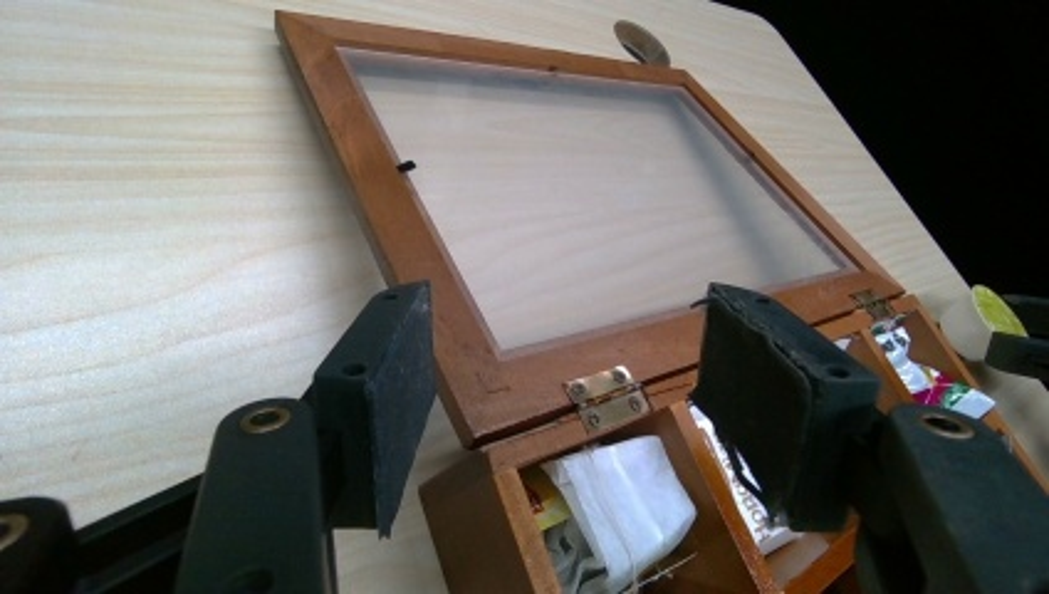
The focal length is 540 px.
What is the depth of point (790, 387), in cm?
7.5
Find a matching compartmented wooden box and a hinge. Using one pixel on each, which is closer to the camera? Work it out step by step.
Matching compartmented wooden box: at (565, 189), depth: about 26.6 cm
Hinge: at (607, 394), depth: about 15.1 cm
Depths: 15.1 < 26.6
Answer: hinge
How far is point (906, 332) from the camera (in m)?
0.269
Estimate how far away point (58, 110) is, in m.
0.168
